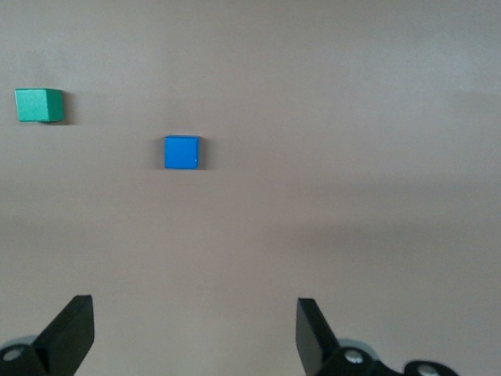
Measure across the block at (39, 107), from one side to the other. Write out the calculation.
Actual span: about 4.8 cm
Edges: (39, 89), (39, 121)
Span in pixels = 121 - 89 = 32 px
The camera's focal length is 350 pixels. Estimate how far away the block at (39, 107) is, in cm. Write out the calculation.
Distance from the camera = focal length * actual span / span in pixels = 350 * 4.8 / 32 = 52.5 cm
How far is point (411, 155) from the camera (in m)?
0.58
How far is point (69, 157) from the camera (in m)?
0.59
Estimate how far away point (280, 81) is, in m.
0.56
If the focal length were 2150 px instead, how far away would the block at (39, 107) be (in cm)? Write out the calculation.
Distance from the camera = focal length * actual span / span in pixels = 2150 * 4.8 / 32 = 322.5 cm
